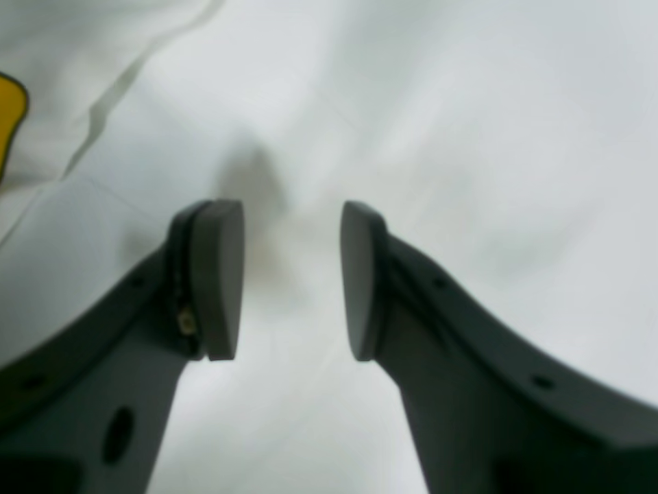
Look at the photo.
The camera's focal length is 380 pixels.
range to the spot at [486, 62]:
19.3 centimeters
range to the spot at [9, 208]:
13.9 centimeters
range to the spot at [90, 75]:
14.6 centimeters
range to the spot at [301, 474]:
17.8 centimeters
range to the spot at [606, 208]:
20.9 centimeters
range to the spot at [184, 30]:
16.0 centimeters
